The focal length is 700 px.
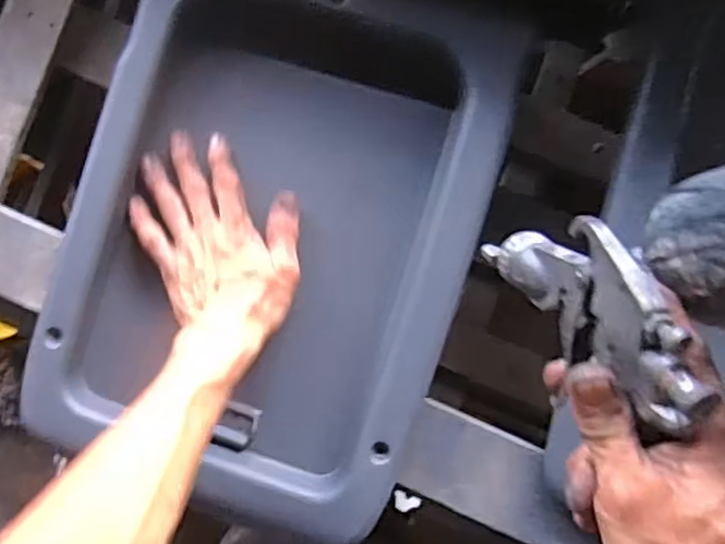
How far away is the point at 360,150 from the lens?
1.774 ft

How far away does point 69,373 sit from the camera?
1.670ft

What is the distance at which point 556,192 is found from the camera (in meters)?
0.84

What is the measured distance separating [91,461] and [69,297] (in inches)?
6.30

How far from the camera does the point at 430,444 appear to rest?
1.749 feet

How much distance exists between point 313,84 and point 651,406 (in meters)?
0.34

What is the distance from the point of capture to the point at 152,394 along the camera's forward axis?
431 mm

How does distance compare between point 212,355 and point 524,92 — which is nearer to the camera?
point 212,355

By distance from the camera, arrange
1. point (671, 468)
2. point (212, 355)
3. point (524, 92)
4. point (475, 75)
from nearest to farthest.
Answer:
point (671, 468), point (212, 355), point (475, 75), point (524, 92)

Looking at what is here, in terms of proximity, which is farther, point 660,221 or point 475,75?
point 475,75

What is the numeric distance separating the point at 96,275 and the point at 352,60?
255 mm

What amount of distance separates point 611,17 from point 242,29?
13.41 inches

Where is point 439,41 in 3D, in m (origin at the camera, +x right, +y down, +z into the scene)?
(0.052, -0.165, 0.505)

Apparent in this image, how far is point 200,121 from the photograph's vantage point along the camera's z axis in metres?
0.53

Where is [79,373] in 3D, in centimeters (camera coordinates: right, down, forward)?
(-22.1, 7.9, 51.8)

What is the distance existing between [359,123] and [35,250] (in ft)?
0.90

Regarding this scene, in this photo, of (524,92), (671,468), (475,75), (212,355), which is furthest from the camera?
(524,92)

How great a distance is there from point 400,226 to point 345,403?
0.14m

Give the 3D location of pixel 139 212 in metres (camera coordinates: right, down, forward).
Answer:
(-0.173, -0.046, 0.514)

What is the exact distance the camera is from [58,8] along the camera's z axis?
1.746 feet

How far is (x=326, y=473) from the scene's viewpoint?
1.720 ft

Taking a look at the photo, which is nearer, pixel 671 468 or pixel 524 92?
pixel 671 468

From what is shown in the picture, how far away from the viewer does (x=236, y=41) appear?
20.47 inches
